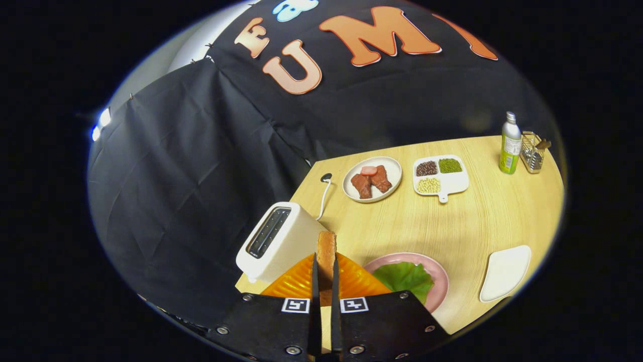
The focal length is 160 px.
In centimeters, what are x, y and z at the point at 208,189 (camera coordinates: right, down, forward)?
(-62.5, 1.0, 71.5)

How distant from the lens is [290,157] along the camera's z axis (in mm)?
1051

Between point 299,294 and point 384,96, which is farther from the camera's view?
point 384,96

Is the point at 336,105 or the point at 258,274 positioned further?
the point at 336,105

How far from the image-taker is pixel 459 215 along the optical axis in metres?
0.277

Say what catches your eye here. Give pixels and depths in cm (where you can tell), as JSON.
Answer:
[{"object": "wooden table", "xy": [477, 220]}, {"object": "leafy greens", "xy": [404, 278], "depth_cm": 24.3}, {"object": "white toaster", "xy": [276, 239], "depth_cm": 29.4}, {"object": "empty white tray", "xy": [505, 272]}, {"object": "wire holder", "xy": [533, 152]}, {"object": "orange ribbed plate", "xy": [294, 281], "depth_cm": 9.0}]

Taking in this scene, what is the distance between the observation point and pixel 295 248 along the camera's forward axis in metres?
0.315

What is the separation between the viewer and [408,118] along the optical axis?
56.3 cm

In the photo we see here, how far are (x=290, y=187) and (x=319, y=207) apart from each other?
564mm

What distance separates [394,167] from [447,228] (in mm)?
289

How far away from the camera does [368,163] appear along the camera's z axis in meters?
0.580

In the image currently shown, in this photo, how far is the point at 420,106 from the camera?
0.485 meters

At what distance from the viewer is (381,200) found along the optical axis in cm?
44.9

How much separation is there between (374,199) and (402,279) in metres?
0.257

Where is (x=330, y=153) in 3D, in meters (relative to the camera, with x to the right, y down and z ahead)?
(0.027, -0.252, 1.027)

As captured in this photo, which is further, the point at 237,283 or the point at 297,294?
the point at 237,283

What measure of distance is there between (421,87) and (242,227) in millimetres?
1169

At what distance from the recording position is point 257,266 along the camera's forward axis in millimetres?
251
